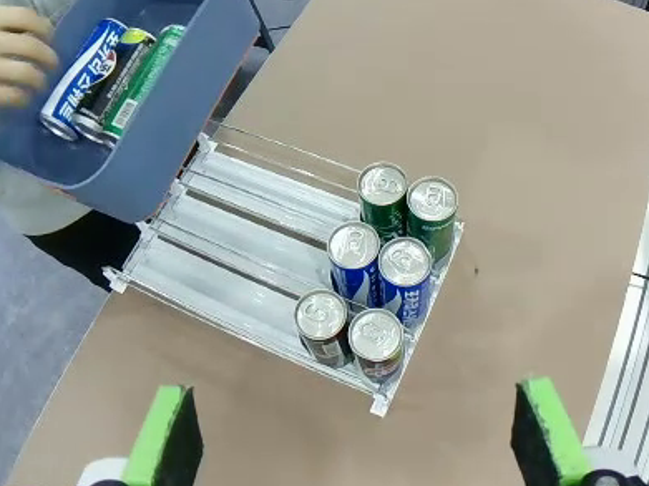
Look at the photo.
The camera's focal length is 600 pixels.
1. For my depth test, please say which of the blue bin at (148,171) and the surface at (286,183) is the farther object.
The surface at (286,183), by depth.
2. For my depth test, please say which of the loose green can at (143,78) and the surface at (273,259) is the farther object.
The surface at (273,259), by depth.
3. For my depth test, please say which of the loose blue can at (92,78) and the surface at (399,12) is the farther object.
The surface at (399,12), by depth.
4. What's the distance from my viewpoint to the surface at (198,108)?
Its depth is about 59.2 centimetres.
